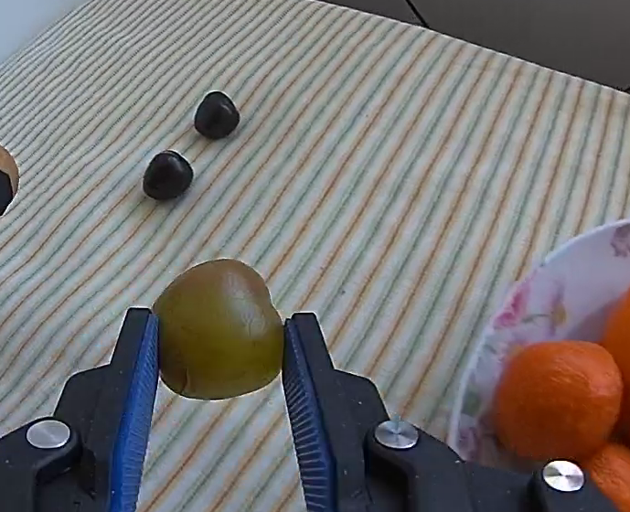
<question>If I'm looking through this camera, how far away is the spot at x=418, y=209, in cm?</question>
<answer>Its depth is about 24.6 centimetres.</answer>
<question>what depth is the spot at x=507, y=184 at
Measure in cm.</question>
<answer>24.8 centimetres or so.</answer>
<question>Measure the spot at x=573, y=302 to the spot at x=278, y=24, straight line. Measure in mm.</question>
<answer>257 millimetres</answer>
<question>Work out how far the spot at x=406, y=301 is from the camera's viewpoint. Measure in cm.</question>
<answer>I'd say 22.1 centimetres.</answer>
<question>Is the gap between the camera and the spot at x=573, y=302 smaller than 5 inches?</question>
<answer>No.</answer>
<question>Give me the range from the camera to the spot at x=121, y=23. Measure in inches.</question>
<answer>Roughly 14.7 inches from the viewpoint.</answer>
